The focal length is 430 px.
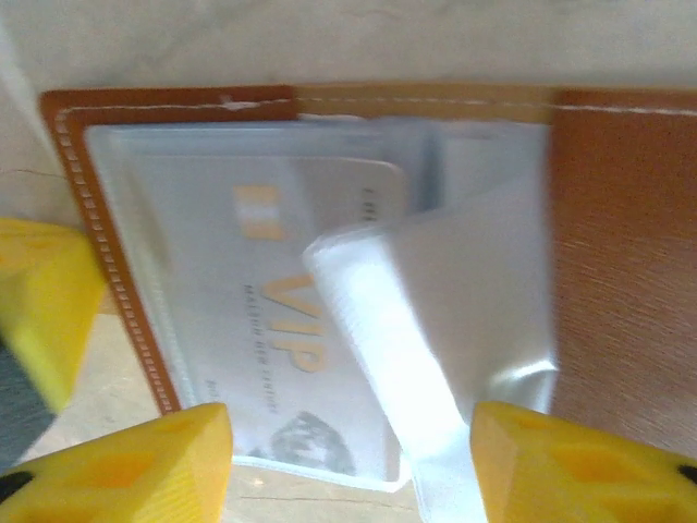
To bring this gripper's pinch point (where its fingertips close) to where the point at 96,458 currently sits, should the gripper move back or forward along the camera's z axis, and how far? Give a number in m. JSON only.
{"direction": "back", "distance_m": 0.023}

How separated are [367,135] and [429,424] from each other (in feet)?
0.224

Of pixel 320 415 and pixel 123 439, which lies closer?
pixel 123 439

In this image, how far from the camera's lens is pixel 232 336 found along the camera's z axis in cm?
11.3

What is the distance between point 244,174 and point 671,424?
0.112 meters

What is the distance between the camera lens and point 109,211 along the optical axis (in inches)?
4.06

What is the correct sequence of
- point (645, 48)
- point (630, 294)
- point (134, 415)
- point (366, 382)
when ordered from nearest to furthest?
point (645, 48)
point (630, 294)
point (366, 382)
point (134, 415)

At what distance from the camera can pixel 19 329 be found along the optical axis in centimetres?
7.9

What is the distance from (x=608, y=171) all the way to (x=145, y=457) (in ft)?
0.302

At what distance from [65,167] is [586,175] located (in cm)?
11.2

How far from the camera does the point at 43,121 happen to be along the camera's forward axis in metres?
0.099

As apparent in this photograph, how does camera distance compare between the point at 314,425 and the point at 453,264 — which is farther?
the point at 314,425

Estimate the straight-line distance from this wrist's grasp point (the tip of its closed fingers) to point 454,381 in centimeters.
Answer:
2.6

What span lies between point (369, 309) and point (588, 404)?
59 millimetres

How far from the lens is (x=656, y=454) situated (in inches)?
2.59

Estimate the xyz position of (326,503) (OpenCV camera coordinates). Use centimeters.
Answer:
(-0.6, 8.6, 15.2)

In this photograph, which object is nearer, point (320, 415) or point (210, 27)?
point (210, 27)

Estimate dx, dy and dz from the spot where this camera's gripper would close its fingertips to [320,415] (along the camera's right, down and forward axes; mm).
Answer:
(-8, 8, 27)

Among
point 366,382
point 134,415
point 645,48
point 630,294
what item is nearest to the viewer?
point 645,48

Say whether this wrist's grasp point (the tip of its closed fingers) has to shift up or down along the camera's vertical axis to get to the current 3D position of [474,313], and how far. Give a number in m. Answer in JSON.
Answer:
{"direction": "up", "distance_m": 0.024}

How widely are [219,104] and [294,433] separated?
3.65 inches

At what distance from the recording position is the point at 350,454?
12.5 centimetres

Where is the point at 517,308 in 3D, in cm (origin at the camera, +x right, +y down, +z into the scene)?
(3.7, 1.0, 9.0)

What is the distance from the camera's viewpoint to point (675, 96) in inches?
2.62

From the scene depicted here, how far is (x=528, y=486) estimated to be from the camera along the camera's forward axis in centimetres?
6.5

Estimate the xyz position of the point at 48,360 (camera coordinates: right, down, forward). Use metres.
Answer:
(-0.060, 0.020, 0.086)

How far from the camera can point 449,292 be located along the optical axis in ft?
0.290
